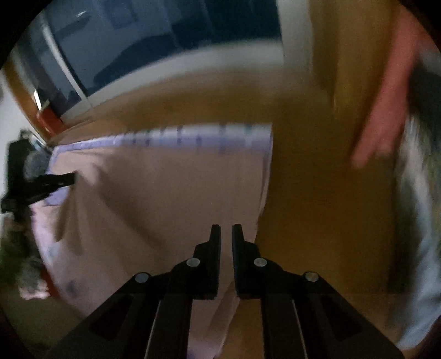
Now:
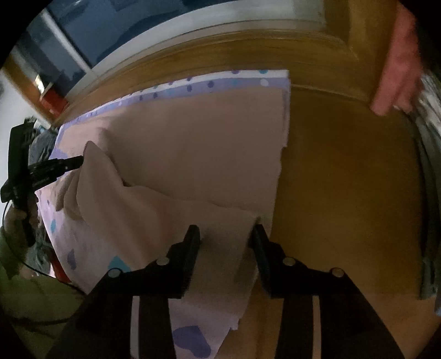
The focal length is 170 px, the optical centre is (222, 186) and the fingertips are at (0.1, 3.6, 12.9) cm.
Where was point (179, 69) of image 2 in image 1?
[171, 114]
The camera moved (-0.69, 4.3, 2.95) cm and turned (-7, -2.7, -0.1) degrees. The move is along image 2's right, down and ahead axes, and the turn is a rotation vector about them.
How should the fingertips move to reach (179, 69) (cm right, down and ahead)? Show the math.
In image 1: (171, 114)
Lens distortion: too large to triangulate
Depth ~ 22.2 cm
Right of the camera ~ -7.1 cm
Down from the camera ~ -18.9 cm
From the fingertips = (right, down, depth) - fingertips = (-7.1, -18.9, 22.2) - (0.1, 3.6, 12.9) = (-7.2, -22.5, 9.3) cm
Is that point where the fingertips would close? no
